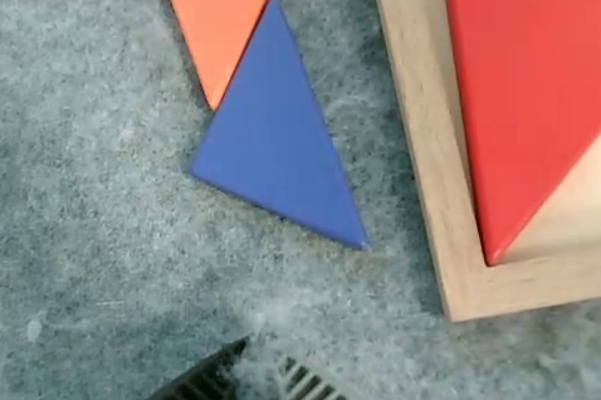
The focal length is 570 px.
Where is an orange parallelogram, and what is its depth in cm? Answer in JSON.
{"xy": [215, 15], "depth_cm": 13.9}
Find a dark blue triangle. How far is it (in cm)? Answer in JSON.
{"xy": [282, 138], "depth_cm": 13.3}
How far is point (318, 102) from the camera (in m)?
0.146
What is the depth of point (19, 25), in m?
0.168
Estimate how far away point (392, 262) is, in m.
0.137
